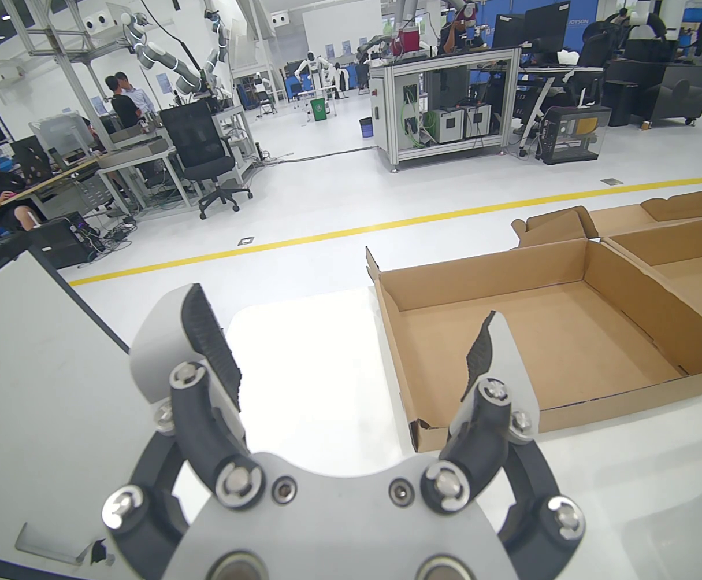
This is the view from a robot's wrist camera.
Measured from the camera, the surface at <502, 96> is 283 cm away.
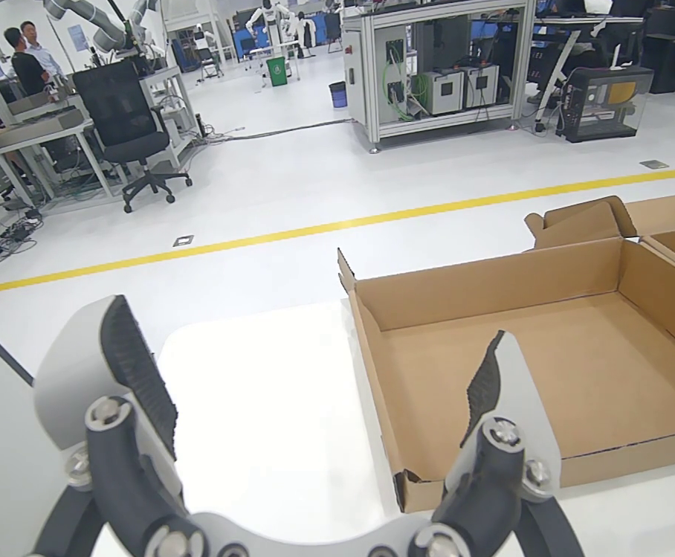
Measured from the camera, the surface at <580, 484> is 26 cm away.
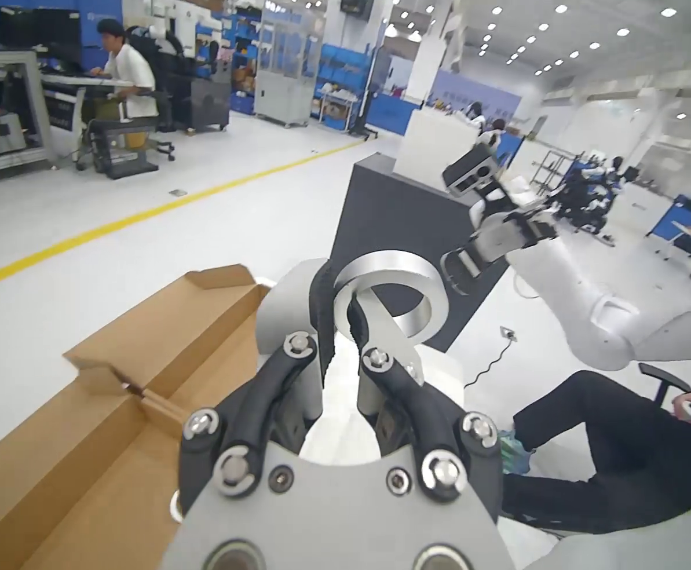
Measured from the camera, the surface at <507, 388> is 167 cm away.
